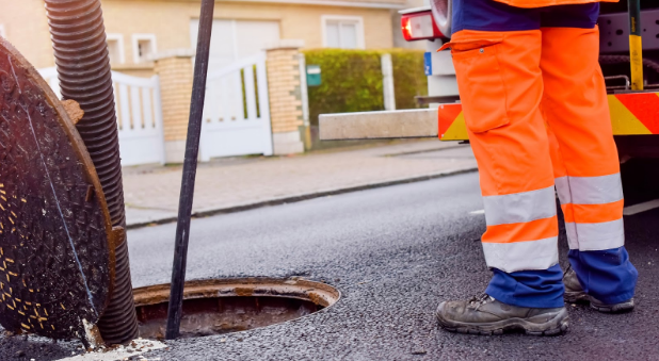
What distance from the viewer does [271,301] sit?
3.56 m

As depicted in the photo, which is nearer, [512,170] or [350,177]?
[512,170]

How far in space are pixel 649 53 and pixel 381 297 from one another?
1.93 m

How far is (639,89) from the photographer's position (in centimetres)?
333

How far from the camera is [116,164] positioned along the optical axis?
2564 millimetres

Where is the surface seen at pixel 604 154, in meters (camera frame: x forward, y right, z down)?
(2.55, 0.90, -0.08)

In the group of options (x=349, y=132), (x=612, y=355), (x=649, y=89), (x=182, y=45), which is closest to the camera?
(x=612, y=355)

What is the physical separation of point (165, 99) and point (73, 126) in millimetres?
11161

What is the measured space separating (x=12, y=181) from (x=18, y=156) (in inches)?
3.6

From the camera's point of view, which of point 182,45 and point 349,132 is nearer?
point 349,132

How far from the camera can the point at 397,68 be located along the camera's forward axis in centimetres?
1542

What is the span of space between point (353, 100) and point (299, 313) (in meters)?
11.3

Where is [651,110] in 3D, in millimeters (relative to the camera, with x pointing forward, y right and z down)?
(3195, 1317, -288)

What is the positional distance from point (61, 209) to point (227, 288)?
150 centimetres

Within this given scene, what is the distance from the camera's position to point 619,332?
2424mm

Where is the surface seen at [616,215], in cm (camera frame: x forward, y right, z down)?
(257, 95, 12)

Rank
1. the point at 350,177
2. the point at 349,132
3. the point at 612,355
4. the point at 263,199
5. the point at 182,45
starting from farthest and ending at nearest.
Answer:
the point at 182,45, the point at 350,177, the point at 263,199, the point at 349,132, the point at 612,355

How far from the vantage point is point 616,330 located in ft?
8.02

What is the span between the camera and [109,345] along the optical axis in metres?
2.61

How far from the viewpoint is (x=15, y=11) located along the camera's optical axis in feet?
52.9

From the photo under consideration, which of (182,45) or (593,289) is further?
(182,45)

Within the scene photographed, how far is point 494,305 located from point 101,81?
4.66ft

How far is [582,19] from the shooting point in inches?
98.7
